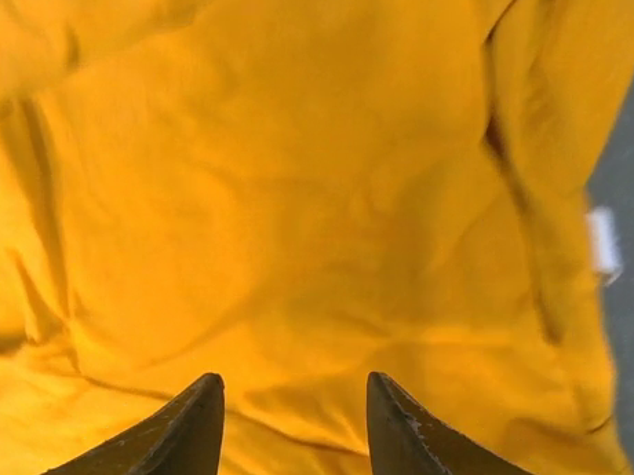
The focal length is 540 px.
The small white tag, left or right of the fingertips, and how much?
8.7 cm right
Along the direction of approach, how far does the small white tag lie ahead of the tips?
3.1 cm
